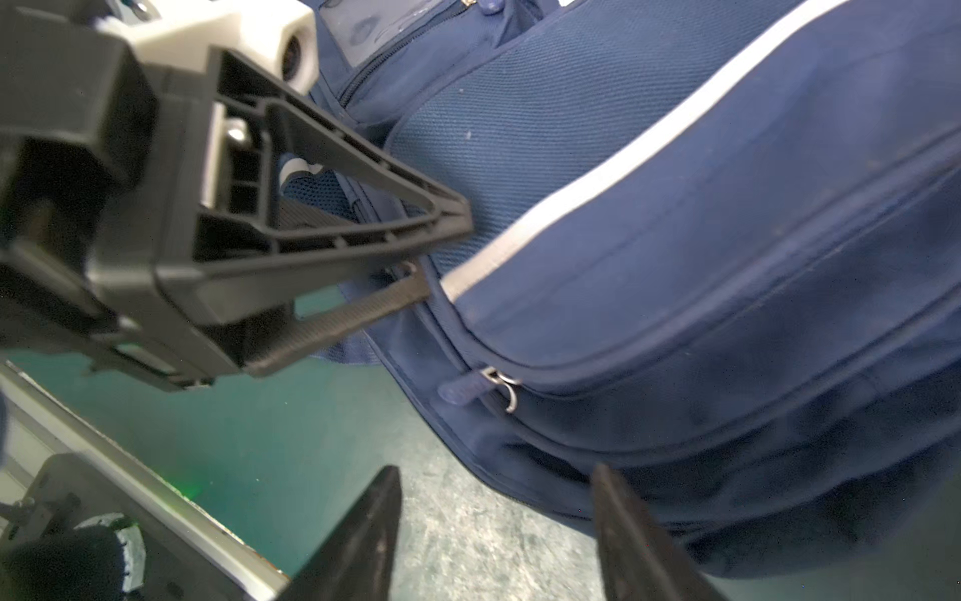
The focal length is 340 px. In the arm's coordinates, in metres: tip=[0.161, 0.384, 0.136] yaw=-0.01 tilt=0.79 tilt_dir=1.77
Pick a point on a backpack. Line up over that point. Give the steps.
Backpack: pixel (688, 316)
Going straight down, the gripper lands at: (522, 447)
Offset right in the picture ≈ 0.067 m
Offset up in the picture ≈ 0.049 m
Picture right, in the arm's axes = (cos(yaw), sin(yaw)) = (cos(-0.01), sin(-0.01)) = (1.000, -0.010)
Picture up, in the arm's axes = (-sin(yaw), cos(yaw)) = (0.010, 1.000)
Move = offset right × picture right + offset up × picture up = 0.067 × (1.000, -0.010) + 0.049 × (0.010, 1.000) = (0.067, 0.048) m
Goal = tip + move = (0.161, 0.384) + (0.067, 0.048) = (0.228, 0.432) m
Length of the move = √(0.067² + 0.048²) = 0.082 m
Lined up before moving (within 0.02 m)? 0.082 ≥ 0.02, so no
